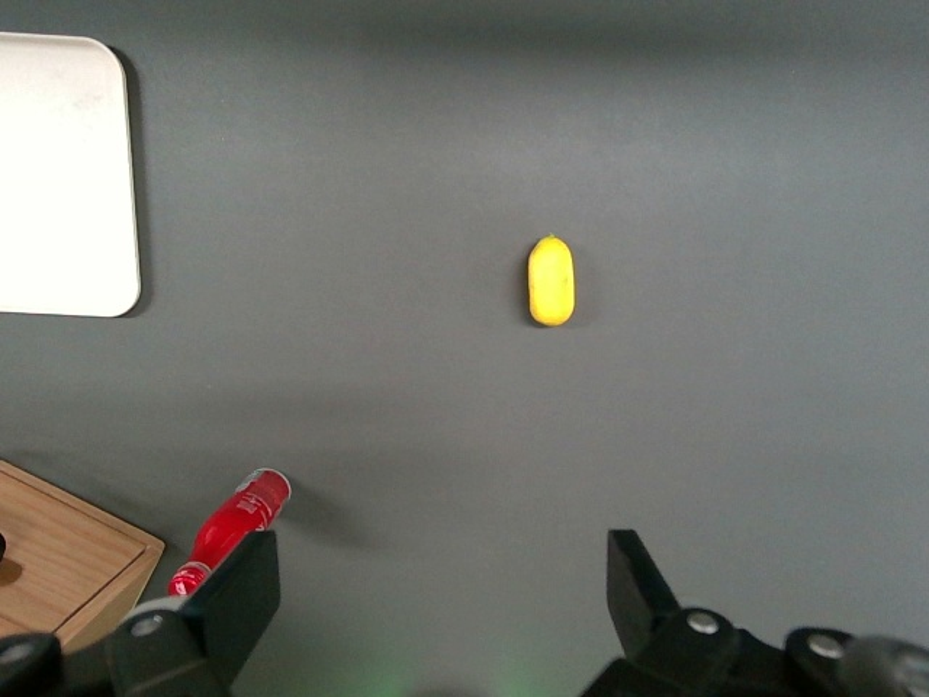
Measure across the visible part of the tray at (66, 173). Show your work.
Actual size: about 27.0 cm
Edges: (70, 37), (70, 314)
Size in the image = 314 - 37 = 277 px
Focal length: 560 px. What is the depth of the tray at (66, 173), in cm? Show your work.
Distance = focal length * actual size / size in the image = 560 * 27.0 / 277 = 54.6 cm
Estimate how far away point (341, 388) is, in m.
0.606
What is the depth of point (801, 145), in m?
0.558
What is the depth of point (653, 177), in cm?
56.3
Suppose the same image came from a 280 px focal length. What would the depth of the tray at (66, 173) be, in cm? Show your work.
Distance = focal length * actual size / size in the image = 280 * 27.0 / 277 = 27.3 cm
